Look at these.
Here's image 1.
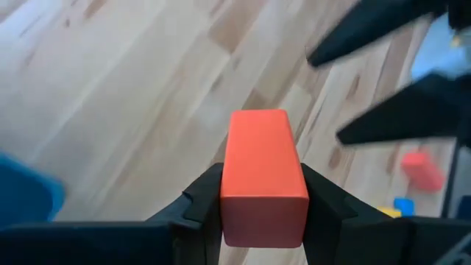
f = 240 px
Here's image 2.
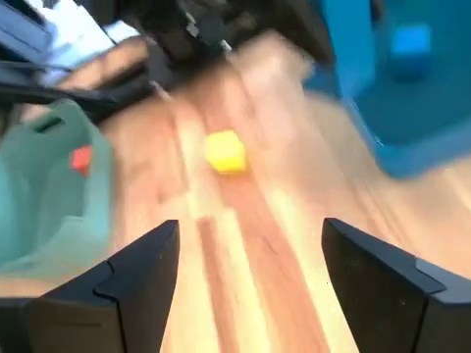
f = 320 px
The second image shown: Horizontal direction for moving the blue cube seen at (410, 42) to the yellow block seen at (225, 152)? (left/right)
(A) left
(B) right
A
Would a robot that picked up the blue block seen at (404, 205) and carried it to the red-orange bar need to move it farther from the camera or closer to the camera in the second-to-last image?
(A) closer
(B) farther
A
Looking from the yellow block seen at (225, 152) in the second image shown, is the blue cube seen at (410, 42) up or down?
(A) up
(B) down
A
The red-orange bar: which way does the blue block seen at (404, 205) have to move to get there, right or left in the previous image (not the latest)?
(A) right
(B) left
B
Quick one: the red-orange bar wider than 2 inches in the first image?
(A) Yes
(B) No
B
